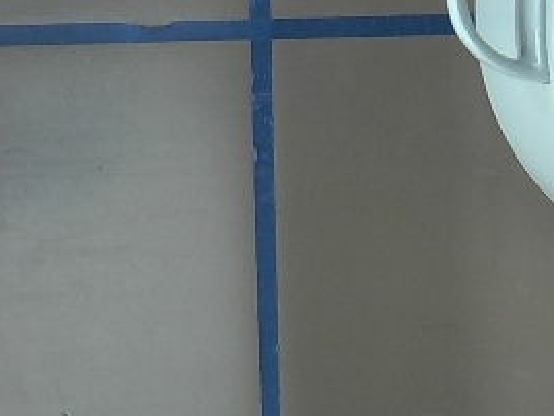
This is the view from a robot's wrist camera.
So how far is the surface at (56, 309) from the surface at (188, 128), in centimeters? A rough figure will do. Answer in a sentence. In the real scene, the surface at (56, 309) and the surface at (188, 128) are separated by 11 centimetres, point to point.
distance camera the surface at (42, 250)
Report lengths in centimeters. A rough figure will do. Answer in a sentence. The surface at (42, 250) is at a depth of 47 centimetres.
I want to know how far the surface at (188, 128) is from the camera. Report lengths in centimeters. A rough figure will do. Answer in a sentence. The distance from the camera to the surface at (188, 128) is 46 centimetres.
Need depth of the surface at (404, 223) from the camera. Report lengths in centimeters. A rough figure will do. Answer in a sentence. The estimated depth of the surface at (404, 223) from the camera is 47 centimetres.
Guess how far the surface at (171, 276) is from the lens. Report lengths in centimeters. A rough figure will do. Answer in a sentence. In camera coordinates, the surface at (171, 276) has a depth of 47 centimetres.
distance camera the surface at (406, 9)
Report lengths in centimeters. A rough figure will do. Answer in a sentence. The z-distance from the camera to the surface at (406, 9) is 45 centimetres.
